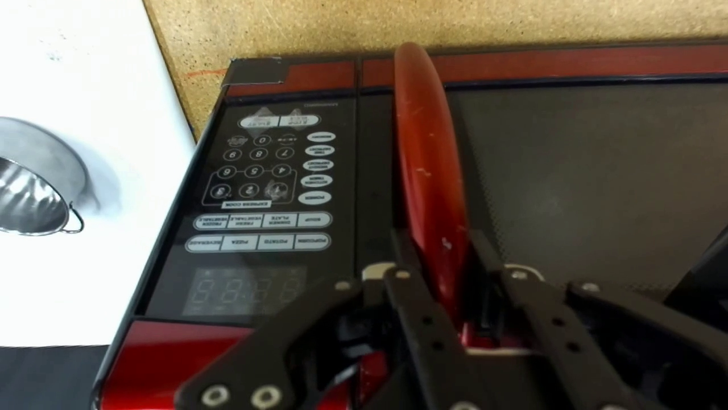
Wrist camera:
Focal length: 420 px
1. Depth of pixel x=633, y=57 from the viewer?
[A] 43.7 cm [B] 29.5 cm
B
2. Depth of pixel x=286, y=295 from the viewer?
[A] 18.1 cm [B] 32.2 cm
A
3. Depth of the red handle at pixel x=427, y=153 from the viewer?
[A] 10.1 cm [B] 29.2 cm [C] 17.2 cm
C
4. Depth of pixel x=492, y=252 from the viewer?
[A] 14.9 cm [B] 8.3 cm [C] 48.1 cm [D] 26.8 cm
A
5. Depth of pixel x=264, y=175 from the viewer?
[A] 7.5 cm [B] 4.2 cm [C] 23.5 cm [D] 13.3 cm
C
6. Depth of pixel x=479, y=369 from the viewer?
[A] 13.7 cm [B] 9.0 cm
B
